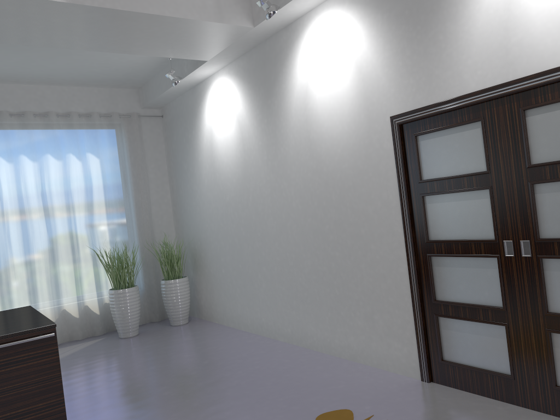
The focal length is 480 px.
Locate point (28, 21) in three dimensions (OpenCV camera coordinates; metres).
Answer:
(-2.03, -1.53, 3.92)

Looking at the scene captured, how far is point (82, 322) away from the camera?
662 centimetres

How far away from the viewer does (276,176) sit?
510cm

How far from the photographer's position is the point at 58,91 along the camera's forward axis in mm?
6702

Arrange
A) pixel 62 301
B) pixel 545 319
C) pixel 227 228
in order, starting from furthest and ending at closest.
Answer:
1. pixel 62 301
2. pixel 227 228
3. pixel 545 319

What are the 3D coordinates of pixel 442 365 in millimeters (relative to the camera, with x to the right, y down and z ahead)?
(1210, 1157, 3607)

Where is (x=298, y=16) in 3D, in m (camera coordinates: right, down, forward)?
(0.17, -1.79, 4.49)

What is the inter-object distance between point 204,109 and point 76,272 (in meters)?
2.83

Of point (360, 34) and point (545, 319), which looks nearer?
point (545, 319)

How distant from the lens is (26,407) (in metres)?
3.19

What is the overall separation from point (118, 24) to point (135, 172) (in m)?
3.25

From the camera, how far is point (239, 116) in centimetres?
559

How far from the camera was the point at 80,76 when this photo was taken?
21.1 ft

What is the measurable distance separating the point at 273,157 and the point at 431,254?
7.00 feet

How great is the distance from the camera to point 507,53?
2951 millimetres

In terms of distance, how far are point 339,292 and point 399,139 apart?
1.56 metres

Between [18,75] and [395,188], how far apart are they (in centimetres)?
501

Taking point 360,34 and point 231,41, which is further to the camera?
point 231,41

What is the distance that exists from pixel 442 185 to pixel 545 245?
803mm

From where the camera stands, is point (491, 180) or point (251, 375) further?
point (251, 375)

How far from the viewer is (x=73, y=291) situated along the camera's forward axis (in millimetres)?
6549

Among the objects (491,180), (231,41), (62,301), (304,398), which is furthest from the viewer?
(62,301)

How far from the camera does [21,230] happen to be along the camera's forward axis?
623 cm
